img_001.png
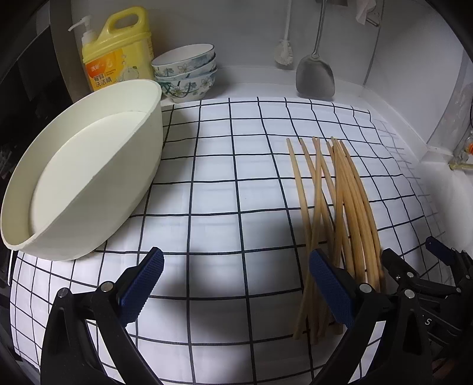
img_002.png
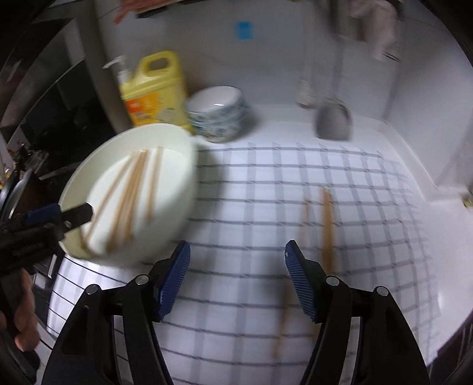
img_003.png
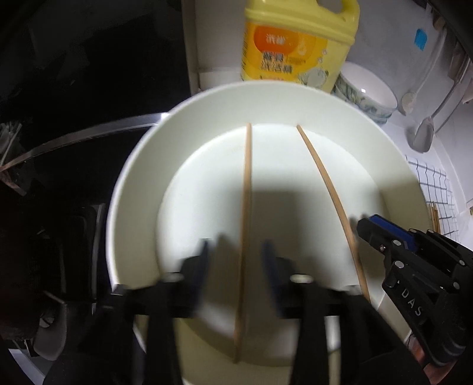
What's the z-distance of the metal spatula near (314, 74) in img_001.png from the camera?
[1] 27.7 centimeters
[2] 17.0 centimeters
1
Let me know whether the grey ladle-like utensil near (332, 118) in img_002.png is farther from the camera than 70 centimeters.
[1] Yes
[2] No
2
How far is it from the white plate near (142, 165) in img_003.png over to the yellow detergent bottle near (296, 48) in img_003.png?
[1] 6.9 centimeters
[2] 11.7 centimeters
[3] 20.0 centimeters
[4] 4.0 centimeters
3
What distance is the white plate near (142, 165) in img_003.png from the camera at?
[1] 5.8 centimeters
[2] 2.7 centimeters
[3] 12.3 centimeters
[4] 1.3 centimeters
3
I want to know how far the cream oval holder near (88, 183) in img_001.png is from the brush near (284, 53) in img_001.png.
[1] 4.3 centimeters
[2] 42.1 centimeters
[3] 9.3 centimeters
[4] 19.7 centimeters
2
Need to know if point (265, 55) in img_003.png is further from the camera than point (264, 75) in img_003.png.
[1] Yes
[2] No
2
